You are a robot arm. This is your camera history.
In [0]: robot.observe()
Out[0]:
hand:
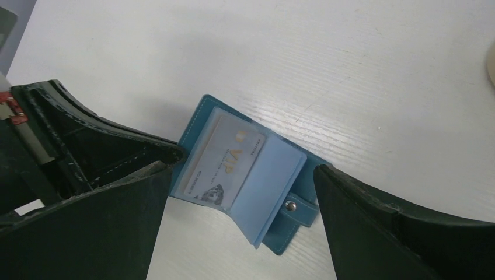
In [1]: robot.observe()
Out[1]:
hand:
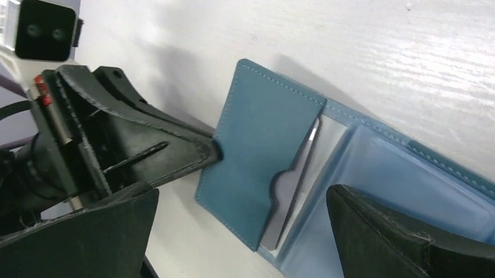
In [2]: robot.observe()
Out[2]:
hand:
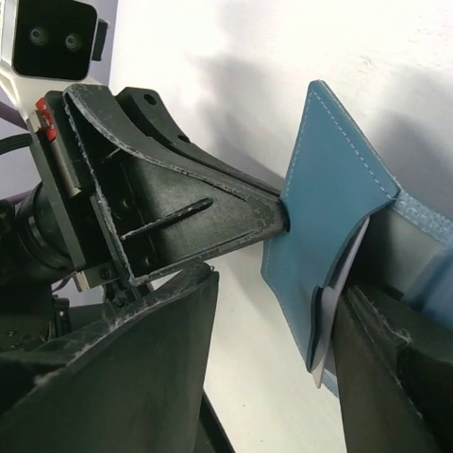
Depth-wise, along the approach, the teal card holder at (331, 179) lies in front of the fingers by 0.017 m.
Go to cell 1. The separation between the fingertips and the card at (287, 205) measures 0.037 m.
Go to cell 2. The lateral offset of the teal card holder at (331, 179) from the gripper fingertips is 0.021 m right.
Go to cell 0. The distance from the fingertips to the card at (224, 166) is 0.099 m.
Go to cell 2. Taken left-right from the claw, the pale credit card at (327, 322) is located 0.020 m right.
